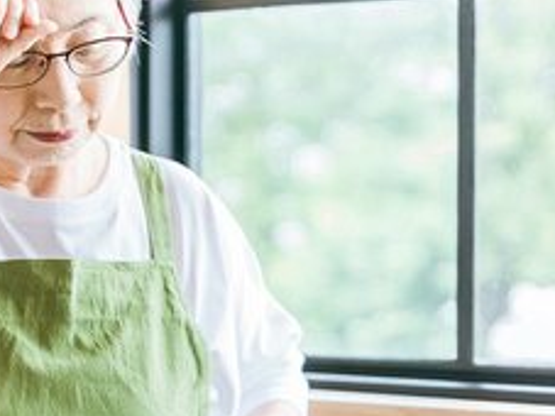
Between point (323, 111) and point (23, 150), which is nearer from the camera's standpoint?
point (23, 150)

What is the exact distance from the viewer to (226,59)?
3061mm

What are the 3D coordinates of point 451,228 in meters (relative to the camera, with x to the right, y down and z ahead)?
(0.26, 0.03, 2.82)

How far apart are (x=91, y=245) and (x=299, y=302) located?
1.34 metres

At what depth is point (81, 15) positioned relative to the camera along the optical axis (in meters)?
1.54

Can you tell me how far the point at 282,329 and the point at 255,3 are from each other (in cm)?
123

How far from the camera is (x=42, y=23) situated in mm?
1441

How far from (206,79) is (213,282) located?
135 centimetres

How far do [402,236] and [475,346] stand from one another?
21 centimetres

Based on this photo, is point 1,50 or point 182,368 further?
point 182,368

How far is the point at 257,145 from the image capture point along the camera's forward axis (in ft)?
9.95

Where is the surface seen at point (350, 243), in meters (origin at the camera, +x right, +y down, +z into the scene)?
(0.11, 0.05, 2.95)

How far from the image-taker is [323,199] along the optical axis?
117 inches

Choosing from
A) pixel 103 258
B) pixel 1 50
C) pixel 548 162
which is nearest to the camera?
pixel 1 50

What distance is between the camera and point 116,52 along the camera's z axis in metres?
1.53

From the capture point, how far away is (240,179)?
3.06 meters

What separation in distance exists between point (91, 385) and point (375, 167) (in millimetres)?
1358

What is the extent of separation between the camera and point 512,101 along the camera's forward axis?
2744mm

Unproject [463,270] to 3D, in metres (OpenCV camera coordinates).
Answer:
(0.27, 0.09, 2.78)

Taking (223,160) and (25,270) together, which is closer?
(25,270)

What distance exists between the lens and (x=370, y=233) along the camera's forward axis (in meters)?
2.92

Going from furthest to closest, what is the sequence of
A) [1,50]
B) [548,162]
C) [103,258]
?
[548,162], [103,258], [1,50]

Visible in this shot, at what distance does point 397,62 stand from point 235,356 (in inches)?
45.4
